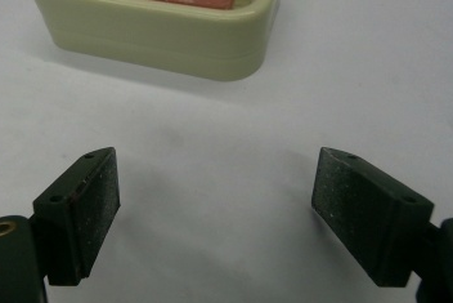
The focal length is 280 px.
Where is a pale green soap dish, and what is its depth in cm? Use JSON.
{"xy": [203, 41], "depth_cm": 12.3}
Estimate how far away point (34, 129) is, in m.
0.130
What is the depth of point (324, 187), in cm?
8.6
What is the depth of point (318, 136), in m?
0.121
